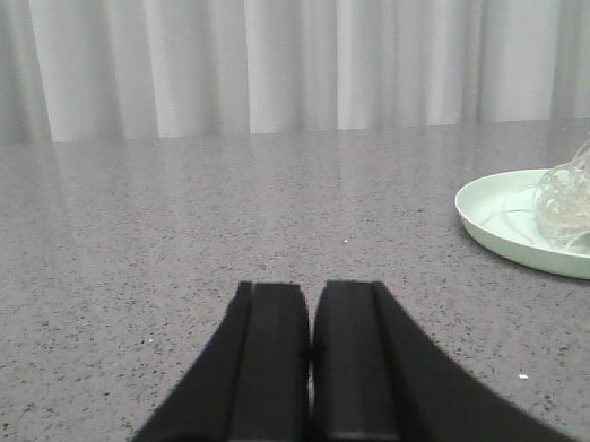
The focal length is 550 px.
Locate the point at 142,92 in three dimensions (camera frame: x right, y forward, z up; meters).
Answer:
(-0.216, 0.788, 0.183)

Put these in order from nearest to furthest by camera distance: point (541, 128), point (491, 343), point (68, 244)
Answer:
1. point (491, 343)
2. point (68, 244)
3. point (541, 128)

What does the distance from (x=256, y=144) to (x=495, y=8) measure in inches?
14.99

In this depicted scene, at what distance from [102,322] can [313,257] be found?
0.146m

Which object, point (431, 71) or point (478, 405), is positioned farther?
point (431, 71)

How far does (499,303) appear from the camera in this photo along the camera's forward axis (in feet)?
1.065

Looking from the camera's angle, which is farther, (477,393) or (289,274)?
(289,274)

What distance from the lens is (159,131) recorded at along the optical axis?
0.801 meters

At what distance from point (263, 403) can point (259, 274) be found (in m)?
0.300

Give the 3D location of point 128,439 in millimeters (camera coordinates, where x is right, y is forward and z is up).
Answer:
(-70, 243, -91)

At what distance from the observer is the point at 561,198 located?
1.259 ft

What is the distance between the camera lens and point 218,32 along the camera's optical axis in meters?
0.765

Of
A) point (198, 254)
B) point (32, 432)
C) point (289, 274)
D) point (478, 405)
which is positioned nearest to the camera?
point (478, 405)

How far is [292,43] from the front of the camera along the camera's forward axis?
0.765 meters

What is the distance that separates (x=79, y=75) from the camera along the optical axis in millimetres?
780

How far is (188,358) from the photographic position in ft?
0.966

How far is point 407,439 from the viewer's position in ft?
0.242

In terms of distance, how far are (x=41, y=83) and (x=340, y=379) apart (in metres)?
0.822

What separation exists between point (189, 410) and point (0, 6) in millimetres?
847

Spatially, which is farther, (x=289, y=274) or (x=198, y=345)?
(x=289, y=274)

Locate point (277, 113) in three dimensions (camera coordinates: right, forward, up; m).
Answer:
(-0.025, 0.798, 0.156)

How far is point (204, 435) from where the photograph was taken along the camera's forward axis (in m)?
0.070

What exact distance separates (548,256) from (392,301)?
0.271 m
